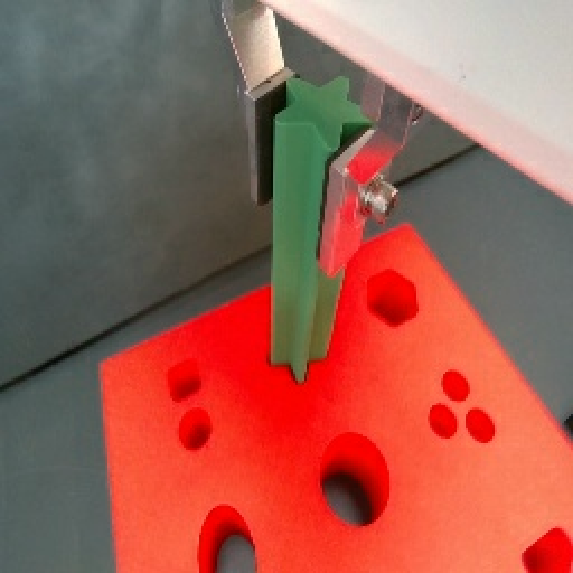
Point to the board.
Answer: (x=269, y=451)
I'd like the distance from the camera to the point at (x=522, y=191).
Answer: 14.2 inches
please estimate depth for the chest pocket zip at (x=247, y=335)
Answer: not in frame
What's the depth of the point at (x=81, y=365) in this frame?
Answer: 10.8 inches
